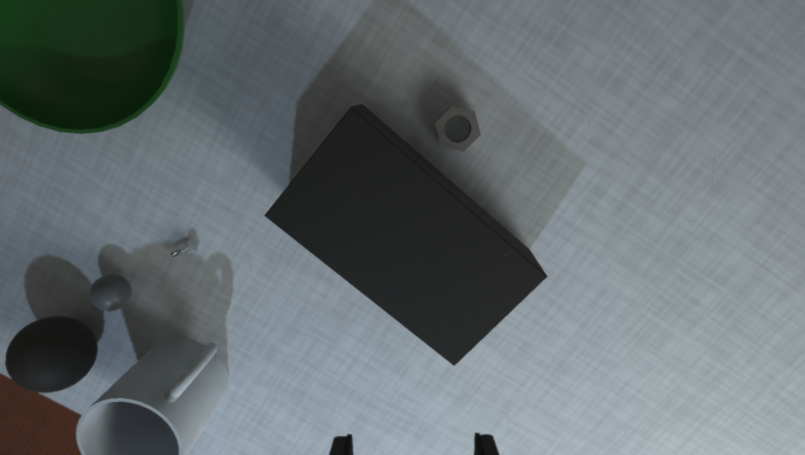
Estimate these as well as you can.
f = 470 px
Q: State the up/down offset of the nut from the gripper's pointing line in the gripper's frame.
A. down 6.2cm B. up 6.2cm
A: B
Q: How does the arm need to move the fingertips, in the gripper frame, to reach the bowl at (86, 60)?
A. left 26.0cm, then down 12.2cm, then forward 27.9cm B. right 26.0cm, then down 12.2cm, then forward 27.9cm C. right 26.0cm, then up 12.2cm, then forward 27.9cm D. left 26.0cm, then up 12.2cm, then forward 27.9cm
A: D
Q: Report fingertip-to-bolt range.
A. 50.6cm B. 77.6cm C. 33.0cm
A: C
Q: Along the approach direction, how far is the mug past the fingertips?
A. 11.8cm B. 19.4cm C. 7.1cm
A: B
